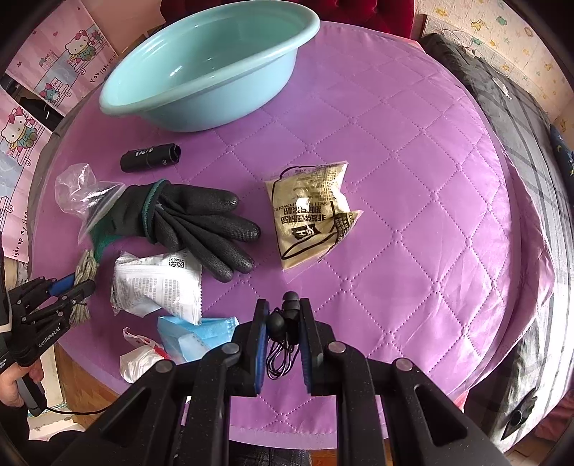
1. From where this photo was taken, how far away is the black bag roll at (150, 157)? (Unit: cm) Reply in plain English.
Around 19.9 cm.
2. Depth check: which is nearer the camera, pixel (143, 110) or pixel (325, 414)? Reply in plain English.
pixel (143, 110)
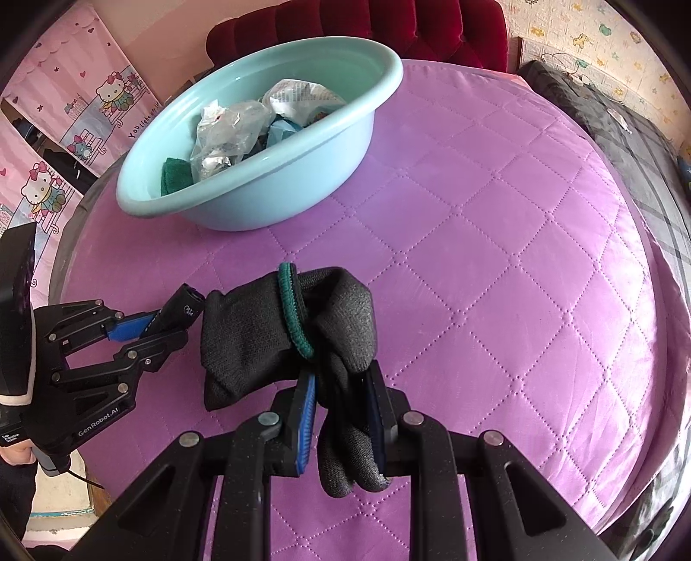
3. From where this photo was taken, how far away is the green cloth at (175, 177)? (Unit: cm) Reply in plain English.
Around 20.7 cm.
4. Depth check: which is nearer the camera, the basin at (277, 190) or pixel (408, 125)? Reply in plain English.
the basin at (277, 190)
